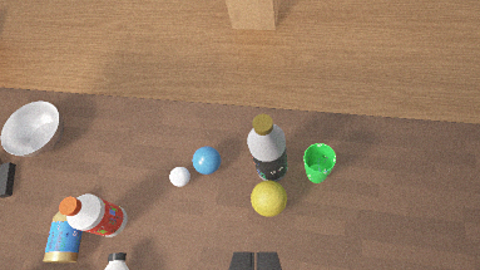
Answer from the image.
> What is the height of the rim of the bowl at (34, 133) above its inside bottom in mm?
47
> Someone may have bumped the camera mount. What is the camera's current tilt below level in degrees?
61
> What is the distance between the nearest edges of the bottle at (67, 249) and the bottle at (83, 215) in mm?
17
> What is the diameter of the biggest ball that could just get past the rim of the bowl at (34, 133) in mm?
131
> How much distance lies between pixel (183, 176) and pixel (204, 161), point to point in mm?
55
